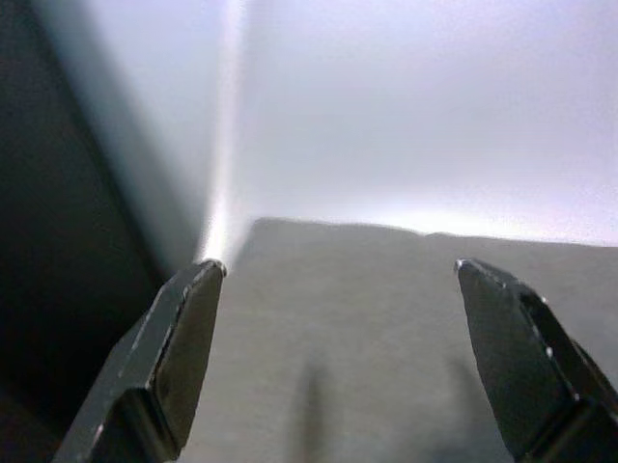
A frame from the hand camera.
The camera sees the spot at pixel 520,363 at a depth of 7.9 cm.
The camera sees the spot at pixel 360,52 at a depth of 34.2 cm.
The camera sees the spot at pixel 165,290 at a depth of 8.3 cm.
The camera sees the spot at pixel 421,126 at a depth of 36.5 cm.
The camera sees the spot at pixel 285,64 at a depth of 34.4 cm.
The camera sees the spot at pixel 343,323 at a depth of 27.9 cm.
